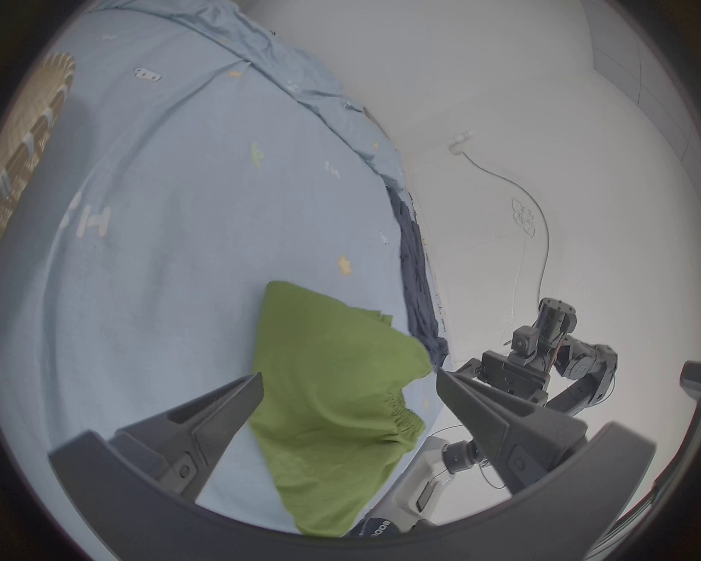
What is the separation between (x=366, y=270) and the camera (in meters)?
0.39

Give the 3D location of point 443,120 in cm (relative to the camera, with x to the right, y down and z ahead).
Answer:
(72.8, -124.9, 110.1)

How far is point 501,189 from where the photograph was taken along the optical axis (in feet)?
2.58

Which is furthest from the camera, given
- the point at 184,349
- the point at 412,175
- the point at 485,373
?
the point at 412,175

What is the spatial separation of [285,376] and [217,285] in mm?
103

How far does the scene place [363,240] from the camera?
16.37 inches

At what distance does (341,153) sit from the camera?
1.576 feet

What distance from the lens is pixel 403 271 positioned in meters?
0.57

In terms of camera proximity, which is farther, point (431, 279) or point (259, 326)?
point (431, 279)

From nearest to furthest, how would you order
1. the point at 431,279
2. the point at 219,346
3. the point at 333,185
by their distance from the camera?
the point at 219,346 < the point at 333,185 < the point at 431,279

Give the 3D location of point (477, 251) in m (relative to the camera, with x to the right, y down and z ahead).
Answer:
(0.636, -0.146, 0.837)

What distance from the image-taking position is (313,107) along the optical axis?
407mm

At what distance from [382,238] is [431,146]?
45.89 inches

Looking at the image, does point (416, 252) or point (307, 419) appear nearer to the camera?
point (307, 419)

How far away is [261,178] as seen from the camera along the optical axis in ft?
0.75

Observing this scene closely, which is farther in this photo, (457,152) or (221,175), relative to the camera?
(457,152)

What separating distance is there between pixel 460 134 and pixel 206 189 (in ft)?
5.06

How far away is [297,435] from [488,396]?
0.529ft

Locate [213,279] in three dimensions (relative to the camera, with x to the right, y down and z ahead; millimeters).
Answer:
(-125, -1, 151)

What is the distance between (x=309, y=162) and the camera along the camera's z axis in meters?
0.33

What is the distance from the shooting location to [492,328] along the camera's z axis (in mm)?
733

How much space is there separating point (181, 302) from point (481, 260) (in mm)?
1055

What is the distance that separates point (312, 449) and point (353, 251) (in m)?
0.31
